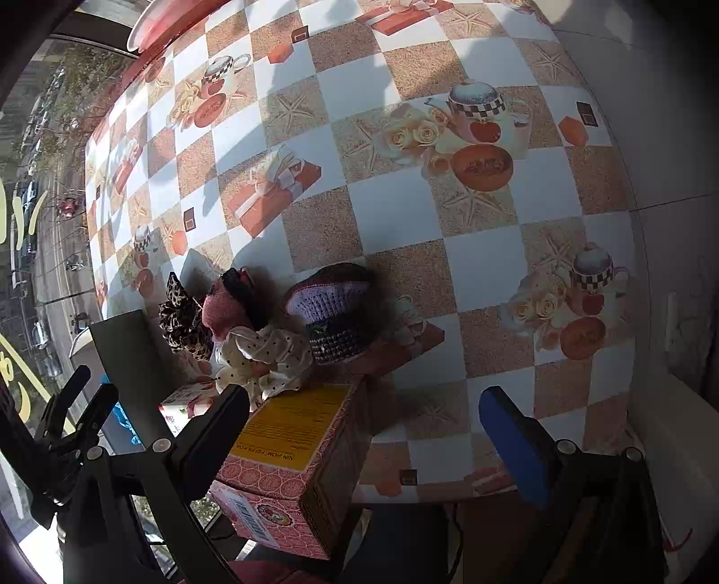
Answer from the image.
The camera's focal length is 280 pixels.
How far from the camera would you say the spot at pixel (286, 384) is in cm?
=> around 22.4 centimetres
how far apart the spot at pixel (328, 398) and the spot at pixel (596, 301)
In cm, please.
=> around 25.5 centimetres
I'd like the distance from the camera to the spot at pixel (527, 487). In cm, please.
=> around 6.1 centimetres
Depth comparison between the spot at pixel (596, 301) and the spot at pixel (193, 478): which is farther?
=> the spot at pixel (596, 301)
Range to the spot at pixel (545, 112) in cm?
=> around 15.8 centimetres
